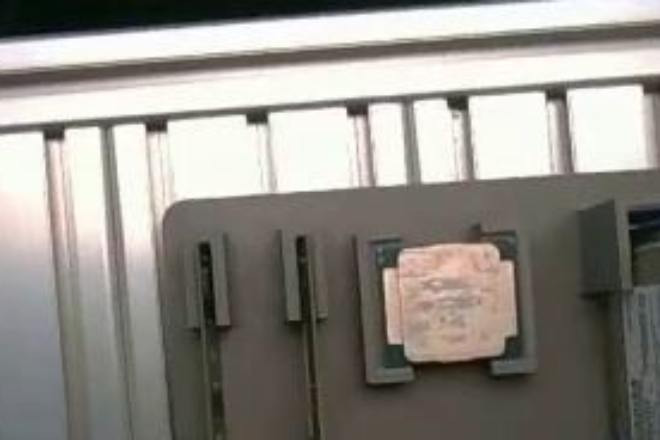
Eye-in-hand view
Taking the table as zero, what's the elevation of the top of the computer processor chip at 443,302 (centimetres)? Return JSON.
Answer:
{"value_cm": 2.2}
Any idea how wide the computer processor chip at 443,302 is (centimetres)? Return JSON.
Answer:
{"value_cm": 4.8}
